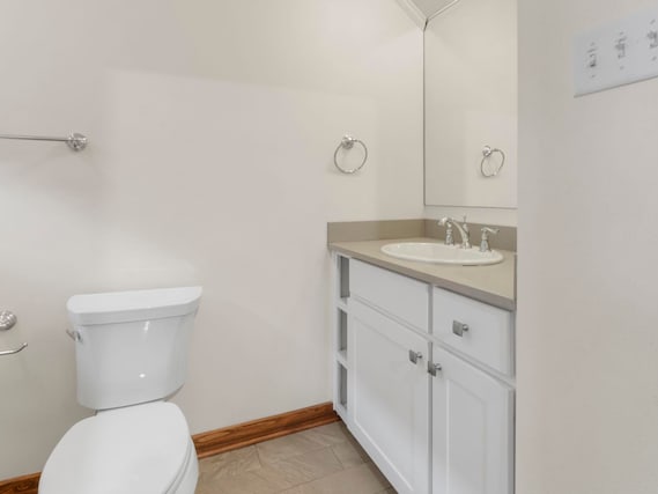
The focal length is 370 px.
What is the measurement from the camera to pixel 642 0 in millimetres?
526

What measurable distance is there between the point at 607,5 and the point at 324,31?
138 centimetres

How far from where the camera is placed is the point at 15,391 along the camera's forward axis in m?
1.33

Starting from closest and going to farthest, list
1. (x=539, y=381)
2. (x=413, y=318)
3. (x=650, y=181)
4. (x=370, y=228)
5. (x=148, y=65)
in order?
(x=650, y=181), (x=539, y=381), (x=413, y=318), (x=148, y=65), (x=370, y=228)

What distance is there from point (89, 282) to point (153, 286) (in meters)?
0.22

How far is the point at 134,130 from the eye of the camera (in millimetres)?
1425

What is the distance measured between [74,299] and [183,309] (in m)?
0.38

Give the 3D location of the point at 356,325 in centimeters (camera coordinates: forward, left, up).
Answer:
(155, -12, -33)

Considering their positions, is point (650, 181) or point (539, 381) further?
point (539, 381)

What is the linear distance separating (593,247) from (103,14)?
1709 millimetres

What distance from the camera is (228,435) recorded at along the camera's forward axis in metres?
1.64

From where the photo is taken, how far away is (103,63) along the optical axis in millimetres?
1373

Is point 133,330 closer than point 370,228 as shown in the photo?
Yes

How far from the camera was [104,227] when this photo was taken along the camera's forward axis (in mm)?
1405

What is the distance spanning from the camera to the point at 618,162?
1.87ft

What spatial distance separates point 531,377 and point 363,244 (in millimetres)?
1080

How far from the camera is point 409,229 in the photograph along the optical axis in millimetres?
1994

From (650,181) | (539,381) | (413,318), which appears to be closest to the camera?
(650,181)

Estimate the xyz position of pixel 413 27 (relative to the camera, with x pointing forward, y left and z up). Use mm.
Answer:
(1936, -438, 1143)

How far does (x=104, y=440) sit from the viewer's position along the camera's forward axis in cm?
100

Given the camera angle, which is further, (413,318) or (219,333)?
(219,333)

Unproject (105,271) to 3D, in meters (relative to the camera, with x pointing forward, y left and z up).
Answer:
(1.42, 0.86, -0.09)

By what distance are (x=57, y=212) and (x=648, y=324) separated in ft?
5.50
